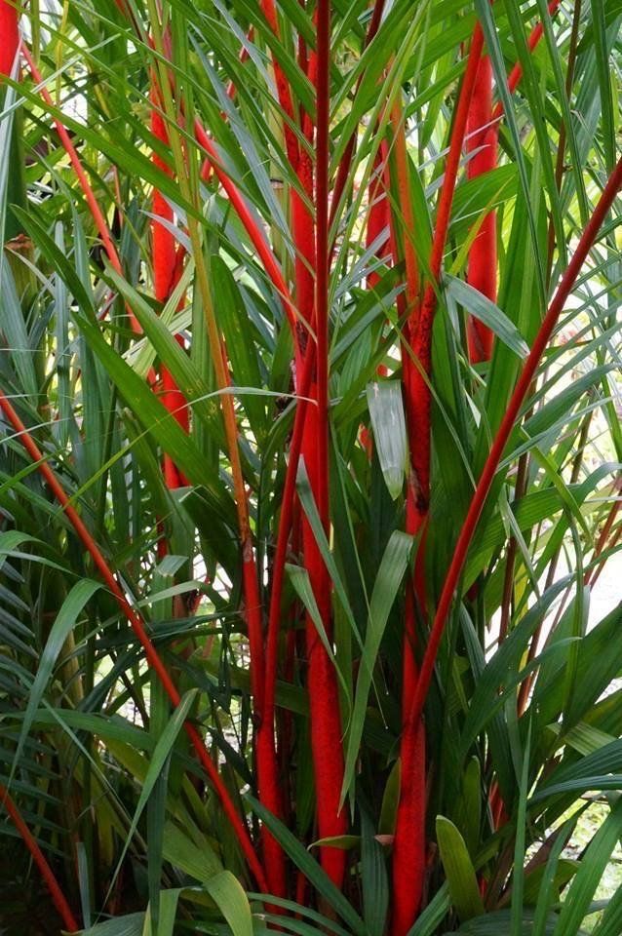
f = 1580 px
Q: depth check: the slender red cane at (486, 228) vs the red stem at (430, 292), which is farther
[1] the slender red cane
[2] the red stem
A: 1
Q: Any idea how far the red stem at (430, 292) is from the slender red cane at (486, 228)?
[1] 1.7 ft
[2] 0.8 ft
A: 1
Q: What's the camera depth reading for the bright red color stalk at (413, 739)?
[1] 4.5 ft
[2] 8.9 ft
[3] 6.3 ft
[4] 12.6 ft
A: 2
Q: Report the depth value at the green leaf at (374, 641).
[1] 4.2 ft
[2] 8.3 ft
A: 2
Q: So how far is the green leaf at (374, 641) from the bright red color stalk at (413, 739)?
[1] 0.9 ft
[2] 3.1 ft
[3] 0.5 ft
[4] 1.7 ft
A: 1
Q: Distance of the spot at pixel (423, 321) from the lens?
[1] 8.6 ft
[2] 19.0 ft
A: 1
